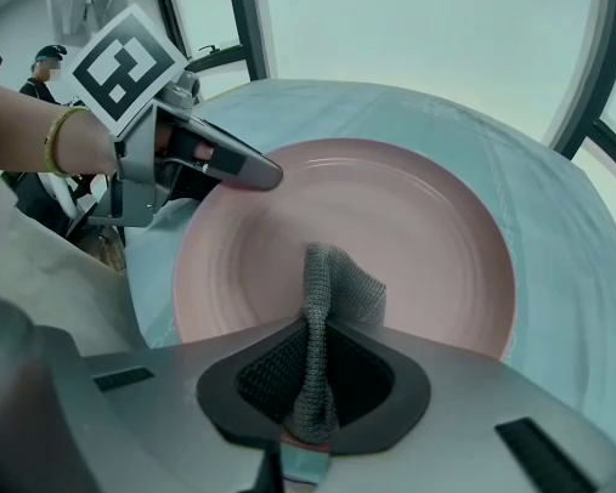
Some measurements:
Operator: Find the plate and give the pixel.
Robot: (428,222)
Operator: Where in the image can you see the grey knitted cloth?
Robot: (334,290)
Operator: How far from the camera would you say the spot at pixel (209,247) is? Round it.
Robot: 0.14 m
